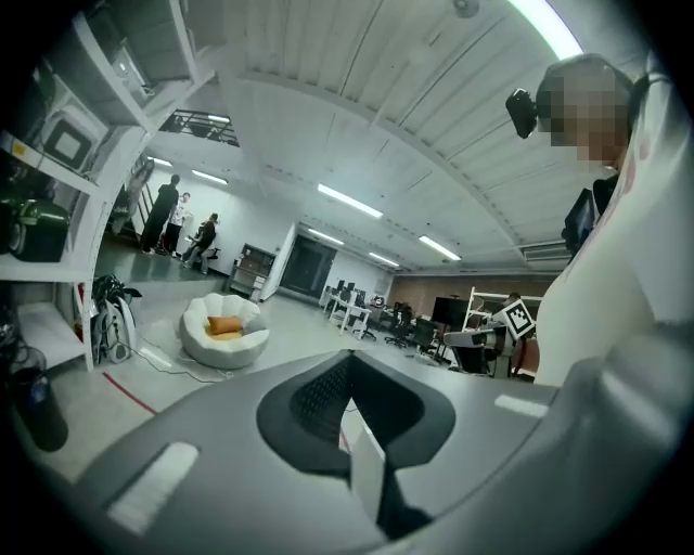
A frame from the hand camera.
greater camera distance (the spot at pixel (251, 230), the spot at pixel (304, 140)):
the spot at pixel (251, 230)
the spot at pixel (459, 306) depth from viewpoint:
3.8 meters
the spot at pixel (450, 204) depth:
2.3 meters
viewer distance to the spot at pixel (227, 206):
3.6 meters
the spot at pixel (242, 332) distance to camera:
1.5 meters
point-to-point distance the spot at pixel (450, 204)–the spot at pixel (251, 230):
4.5 meters
